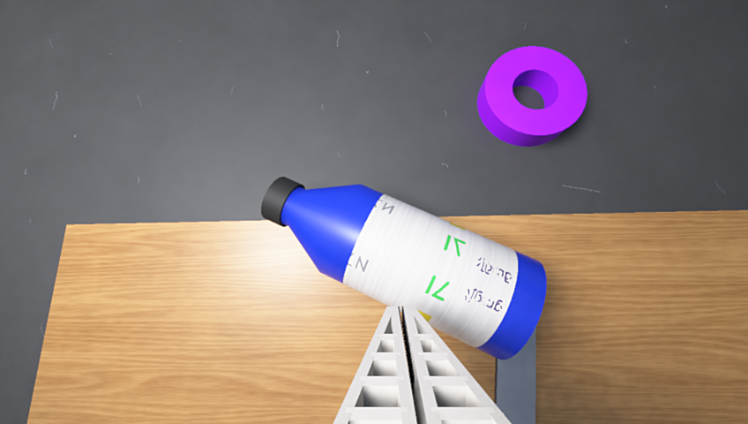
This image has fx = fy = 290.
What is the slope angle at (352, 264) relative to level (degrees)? 34°
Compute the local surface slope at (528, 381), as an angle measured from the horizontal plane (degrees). 0°
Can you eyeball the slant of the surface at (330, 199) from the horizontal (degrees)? 37°
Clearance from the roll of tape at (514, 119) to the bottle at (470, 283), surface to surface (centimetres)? 8.3 cm
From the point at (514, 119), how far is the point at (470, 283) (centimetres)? 12.7 cm
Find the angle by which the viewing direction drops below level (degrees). 78°
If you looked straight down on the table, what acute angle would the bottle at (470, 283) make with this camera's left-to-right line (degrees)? 25°
